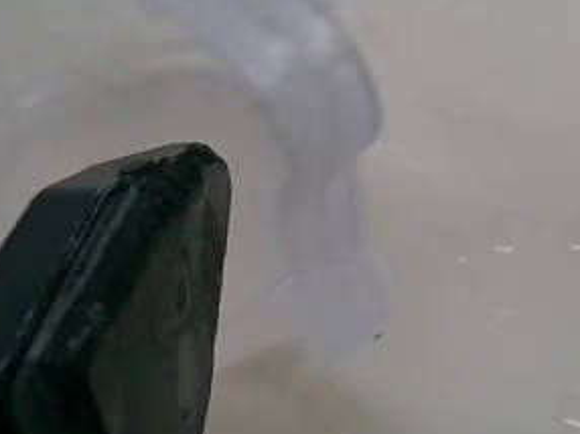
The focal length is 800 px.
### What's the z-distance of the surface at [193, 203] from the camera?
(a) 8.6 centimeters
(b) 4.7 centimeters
a

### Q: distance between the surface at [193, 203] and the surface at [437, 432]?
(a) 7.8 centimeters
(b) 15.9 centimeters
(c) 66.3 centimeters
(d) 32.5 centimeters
a

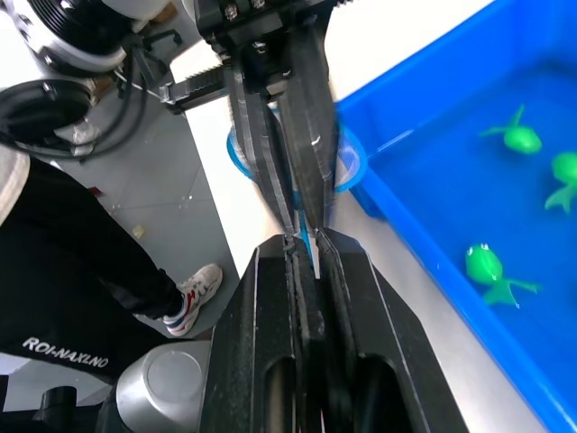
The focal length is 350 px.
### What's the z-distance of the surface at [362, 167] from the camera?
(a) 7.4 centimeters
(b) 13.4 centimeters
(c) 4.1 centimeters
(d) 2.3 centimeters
b

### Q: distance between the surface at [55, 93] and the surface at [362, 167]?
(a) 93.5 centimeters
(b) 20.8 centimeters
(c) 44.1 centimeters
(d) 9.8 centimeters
b

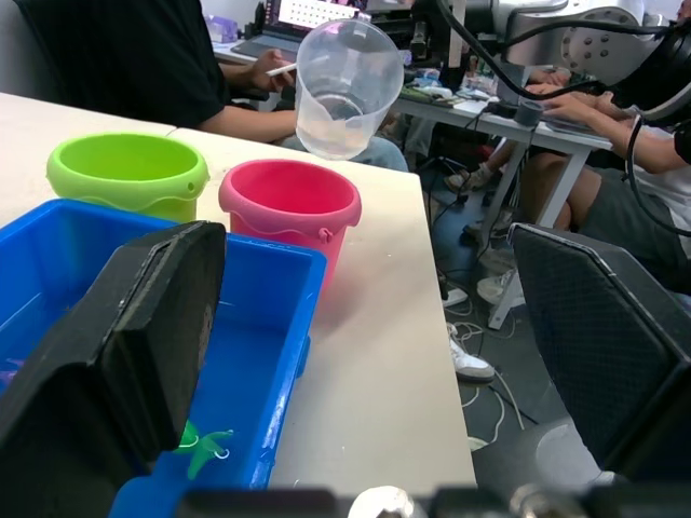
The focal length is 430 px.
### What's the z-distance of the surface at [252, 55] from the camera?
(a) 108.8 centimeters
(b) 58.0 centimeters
a

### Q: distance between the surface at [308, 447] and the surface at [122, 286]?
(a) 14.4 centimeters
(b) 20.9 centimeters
b

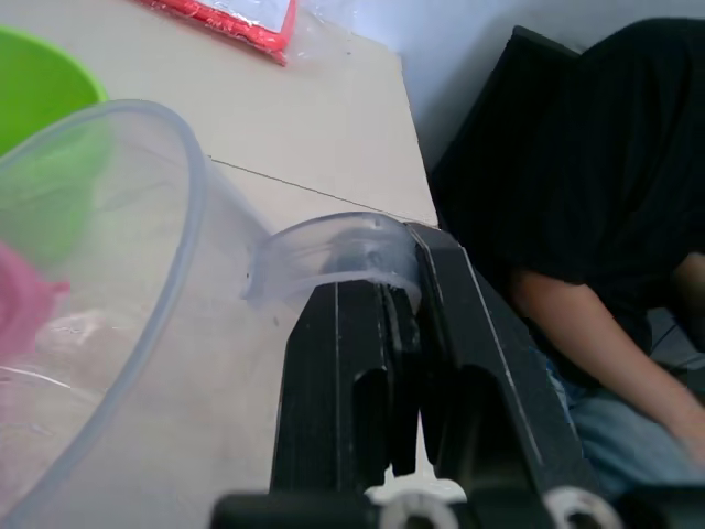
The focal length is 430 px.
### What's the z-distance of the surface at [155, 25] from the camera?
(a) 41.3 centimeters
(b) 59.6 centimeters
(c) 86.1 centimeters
a

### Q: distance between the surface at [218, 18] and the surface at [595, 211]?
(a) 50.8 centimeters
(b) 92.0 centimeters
a

